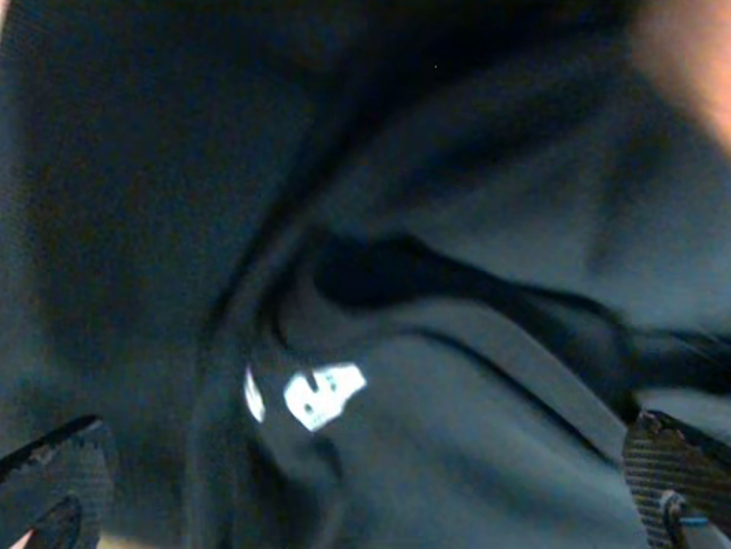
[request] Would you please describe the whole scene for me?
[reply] Dark fabric fills most of this slightly blurry close-up, with folds running across it and a small white patch near the lower middle. Parts of the gripper show in the two lower corners. A blurry skin-toned area is visible at the upper right.
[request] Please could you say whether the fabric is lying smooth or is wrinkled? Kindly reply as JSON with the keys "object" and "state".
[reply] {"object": "fabric", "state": "wrinkled"}
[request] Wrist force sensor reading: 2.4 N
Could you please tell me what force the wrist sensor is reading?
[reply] The wrist force sensor is reading 2.4 N.
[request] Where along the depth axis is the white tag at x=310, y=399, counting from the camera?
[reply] Roughly 15 centimeters
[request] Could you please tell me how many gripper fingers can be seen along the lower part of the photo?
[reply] Two gripper fingers can be seen, one in each lower corner.
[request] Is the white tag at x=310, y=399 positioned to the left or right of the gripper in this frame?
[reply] Left
